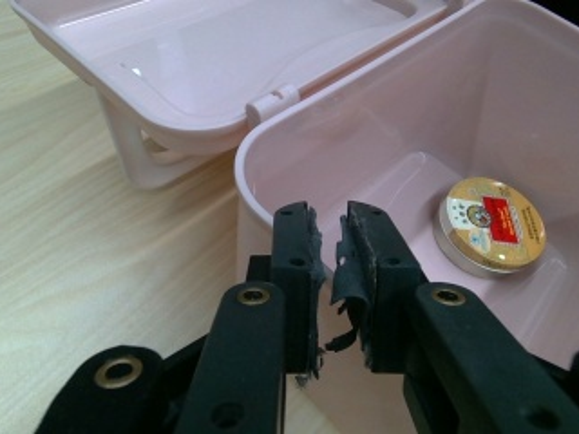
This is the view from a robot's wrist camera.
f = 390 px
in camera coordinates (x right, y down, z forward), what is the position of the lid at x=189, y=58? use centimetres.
(-5.6, -8.4, 20.7)
